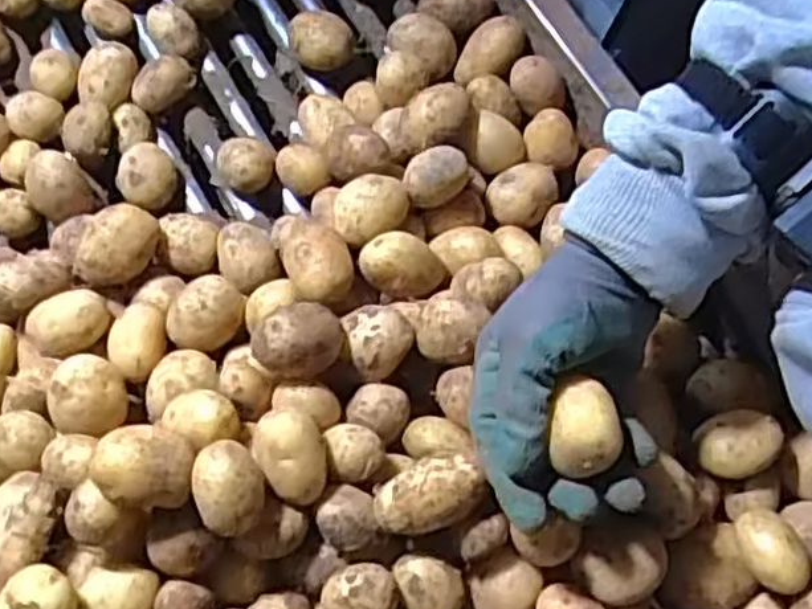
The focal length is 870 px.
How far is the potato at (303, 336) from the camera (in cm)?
49.8
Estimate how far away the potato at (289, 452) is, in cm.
47.7
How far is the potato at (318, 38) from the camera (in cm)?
64.0
